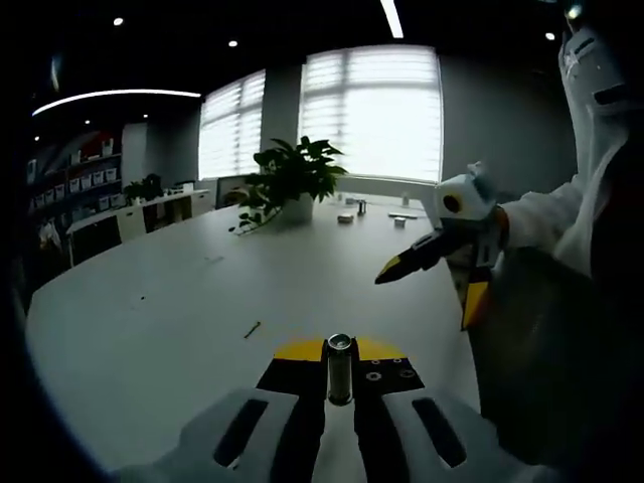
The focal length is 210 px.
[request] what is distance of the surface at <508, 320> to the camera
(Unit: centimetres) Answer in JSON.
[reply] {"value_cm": 21}
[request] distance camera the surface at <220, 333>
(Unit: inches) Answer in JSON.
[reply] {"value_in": 10}
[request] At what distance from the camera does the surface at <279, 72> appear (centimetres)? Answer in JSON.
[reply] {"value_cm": 222}
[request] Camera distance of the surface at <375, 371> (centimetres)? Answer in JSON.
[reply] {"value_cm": 7}
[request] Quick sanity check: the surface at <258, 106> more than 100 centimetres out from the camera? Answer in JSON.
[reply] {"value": true}
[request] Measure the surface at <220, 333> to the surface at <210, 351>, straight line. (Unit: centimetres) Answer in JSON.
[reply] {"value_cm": 4}
